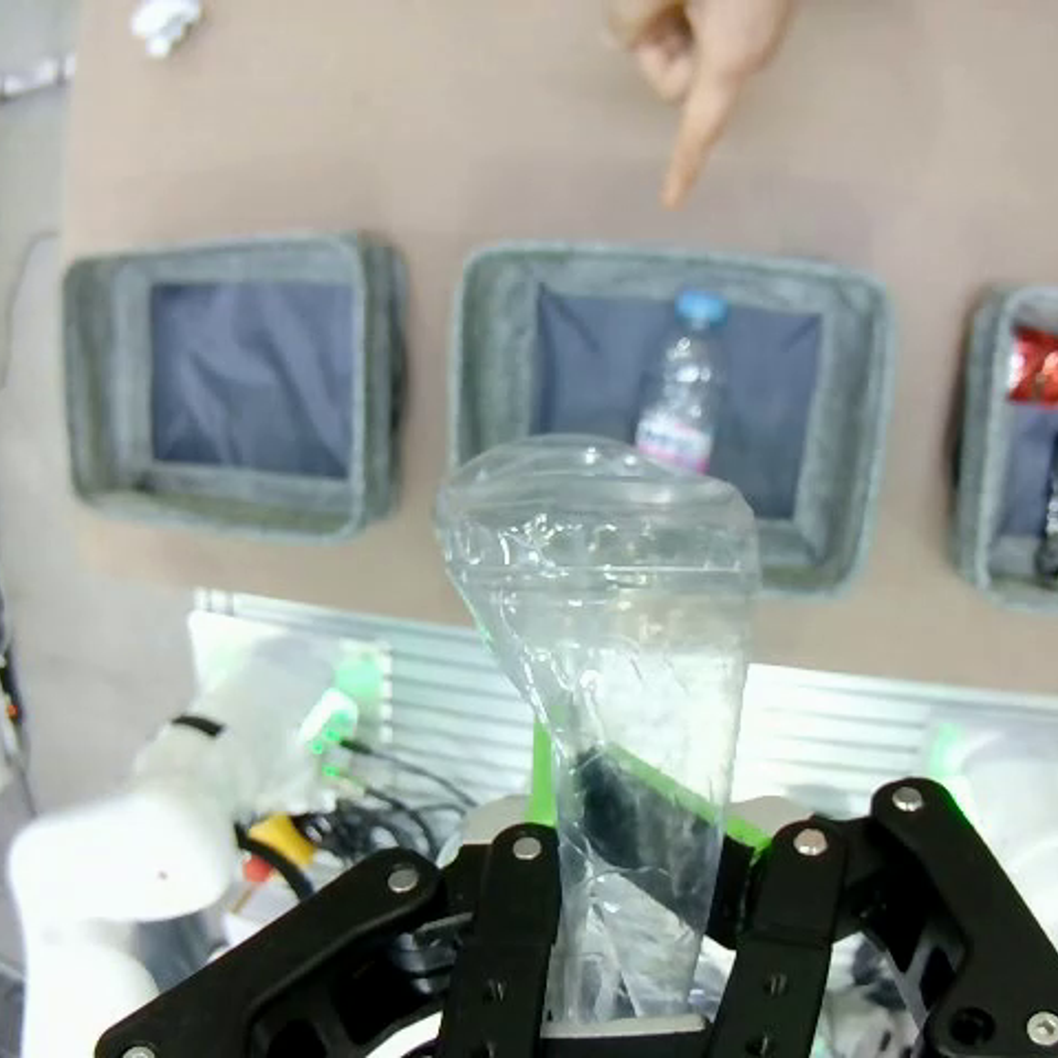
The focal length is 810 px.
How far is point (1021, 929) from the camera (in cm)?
8.3
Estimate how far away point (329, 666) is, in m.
0.865
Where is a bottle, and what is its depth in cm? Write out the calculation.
Pixel: (673, 428)
Endpoints: (658, 370), (722, 386)
Span in the image = √((722 − 658)² + (386 − 370)²) = 66 px
True span ≈ 4.6 cm
Distance = focal length × true span ÷ span in the image = 810 × 4.6 ÷ 66 = 56.5 cm
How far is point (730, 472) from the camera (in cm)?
58.9
